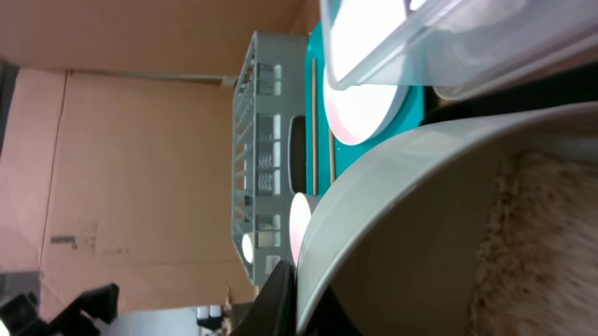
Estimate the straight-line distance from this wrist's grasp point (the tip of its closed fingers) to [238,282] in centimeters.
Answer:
107.0

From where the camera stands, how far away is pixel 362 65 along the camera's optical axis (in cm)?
17.0

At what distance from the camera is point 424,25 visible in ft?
0.442

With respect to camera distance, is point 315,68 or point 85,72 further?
point 85,72

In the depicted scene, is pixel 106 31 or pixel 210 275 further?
pixel 210 275

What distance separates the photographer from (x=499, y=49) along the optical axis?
0.614ft

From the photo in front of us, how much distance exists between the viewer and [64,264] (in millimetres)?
929

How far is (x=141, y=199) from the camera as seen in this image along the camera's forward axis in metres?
1.014

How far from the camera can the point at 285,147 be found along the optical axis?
570mm

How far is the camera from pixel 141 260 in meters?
0.993

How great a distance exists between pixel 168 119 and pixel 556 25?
42.66 inches

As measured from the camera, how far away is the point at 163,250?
1017 mm

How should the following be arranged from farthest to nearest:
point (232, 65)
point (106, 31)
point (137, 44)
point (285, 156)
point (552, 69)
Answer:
point (232, 65) → point (137, 44) → point (106, 31) → point (285, 156) → point (552, 69)

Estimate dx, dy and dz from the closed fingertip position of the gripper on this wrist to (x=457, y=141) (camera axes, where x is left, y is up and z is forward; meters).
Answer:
(-0.032, 0.040, -0.035)

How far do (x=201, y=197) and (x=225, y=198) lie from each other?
84mm

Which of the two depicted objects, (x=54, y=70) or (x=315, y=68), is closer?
(x=315, y=68)

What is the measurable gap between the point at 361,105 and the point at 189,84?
2.933ft

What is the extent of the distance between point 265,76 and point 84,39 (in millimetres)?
573

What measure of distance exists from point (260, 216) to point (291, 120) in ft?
0.612

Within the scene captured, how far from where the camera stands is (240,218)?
98.8 cm

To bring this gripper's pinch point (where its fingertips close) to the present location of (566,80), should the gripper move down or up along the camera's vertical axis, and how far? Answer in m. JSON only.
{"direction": "up", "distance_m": 0.073}

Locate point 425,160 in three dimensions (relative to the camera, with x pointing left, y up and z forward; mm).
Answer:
(-26, 1, 60)

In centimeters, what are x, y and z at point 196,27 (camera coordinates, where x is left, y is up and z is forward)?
(24.4, 34.1, 73.7)

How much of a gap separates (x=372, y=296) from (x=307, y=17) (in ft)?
1.986

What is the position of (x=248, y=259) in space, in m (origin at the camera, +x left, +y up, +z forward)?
(0.094, -0.181, 0.593)

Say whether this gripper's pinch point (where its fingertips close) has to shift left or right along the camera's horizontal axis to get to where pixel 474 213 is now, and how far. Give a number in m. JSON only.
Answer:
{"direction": "right", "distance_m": 0.069}

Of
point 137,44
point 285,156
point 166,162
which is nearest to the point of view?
point 285,156
